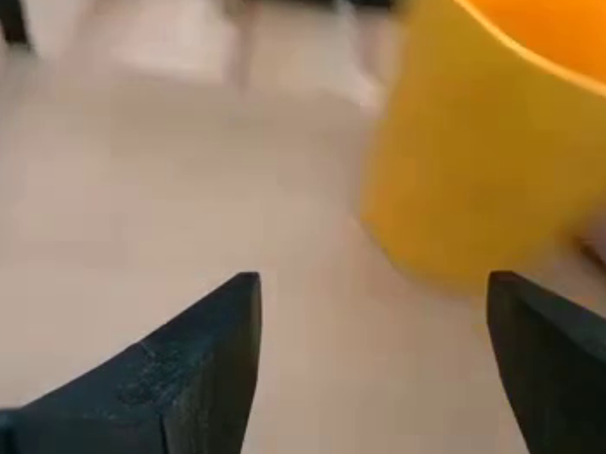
Question: For the TCP to reach the orange mug, what translation is needed in the TCP frame?
1. left: 3.9 cm, up: 3.0 cm and forward: 2.9 cm
2. right: 3.9 cm, up: 3.0 cm and forward: 2.9 cm
3. left: 3.9 cm, down: 3.0 cm and forward: 2.9 cm
4. right: 3.9 cm, down: 3.0 cm and forward: 2.9 cm
Answer: 2.

